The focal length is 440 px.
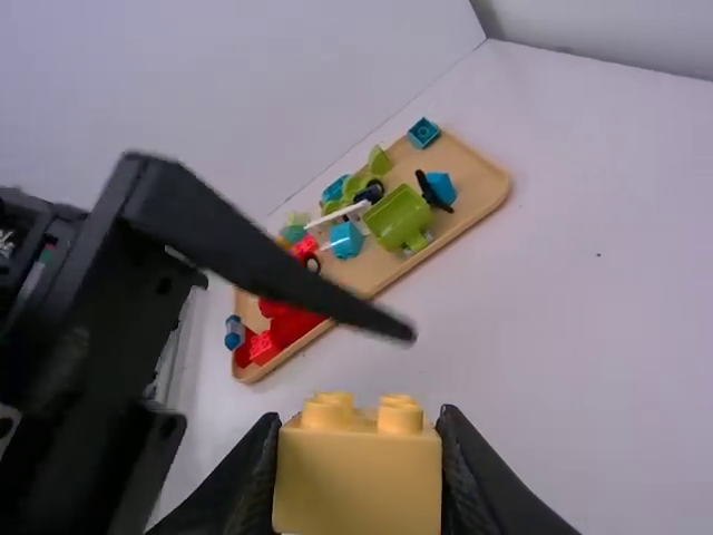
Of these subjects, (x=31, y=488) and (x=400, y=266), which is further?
(x=400, y=266)

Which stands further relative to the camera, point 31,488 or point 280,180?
point 280,180

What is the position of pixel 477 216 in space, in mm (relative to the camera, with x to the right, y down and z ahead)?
(119, -56, 435)

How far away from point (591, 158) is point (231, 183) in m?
0.557

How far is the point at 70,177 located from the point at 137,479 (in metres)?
0.701

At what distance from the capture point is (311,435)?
3.30 inches

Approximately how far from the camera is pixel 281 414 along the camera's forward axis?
434 mm

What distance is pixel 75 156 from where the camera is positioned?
67.0cm

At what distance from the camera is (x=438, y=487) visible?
8.2cm

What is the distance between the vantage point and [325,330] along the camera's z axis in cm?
47.7

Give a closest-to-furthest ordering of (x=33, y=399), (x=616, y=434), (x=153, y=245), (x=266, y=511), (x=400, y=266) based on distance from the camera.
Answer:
(x=266, y=511) → (x=33, y=399) → (x=153, y=245) → (x=616, y=434) → (x=400, y=266)

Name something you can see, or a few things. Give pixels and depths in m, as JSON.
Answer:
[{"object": "yellow block", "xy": [357, 485], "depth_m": 0.083}]

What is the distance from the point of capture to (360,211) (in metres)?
0.525

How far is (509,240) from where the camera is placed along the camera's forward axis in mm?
401

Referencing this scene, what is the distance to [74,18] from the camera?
1.895 feet

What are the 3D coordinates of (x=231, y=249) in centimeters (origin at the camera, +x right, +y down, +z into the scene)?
(-3.2, -0.6, 10.9)

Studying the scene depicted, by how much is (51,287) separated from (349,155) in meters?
0.683

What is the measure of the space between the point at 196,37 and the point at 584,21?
20.25 inches
